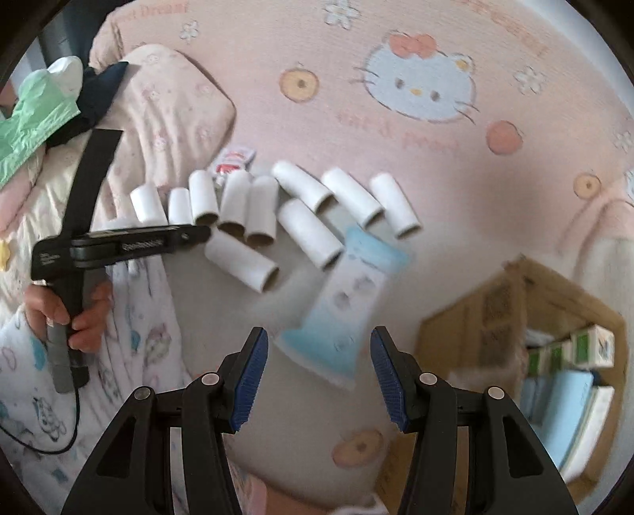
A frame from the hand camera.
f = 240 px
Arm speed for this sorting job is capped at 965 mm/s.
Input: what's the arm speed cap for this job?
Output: 965 mm/s
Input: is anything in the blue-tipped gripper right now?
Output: No, its jaws are open and nothing is between them.
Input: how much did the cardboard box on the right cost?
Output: Can't tell from the photo
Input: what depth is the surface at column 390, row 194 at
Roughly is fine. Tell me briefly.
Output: Estimated at 13 inches.
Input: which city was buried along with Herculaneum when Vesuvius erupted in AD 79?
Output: Pompeii
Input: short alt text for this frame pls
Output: Open gripper above items on a pink bed cover
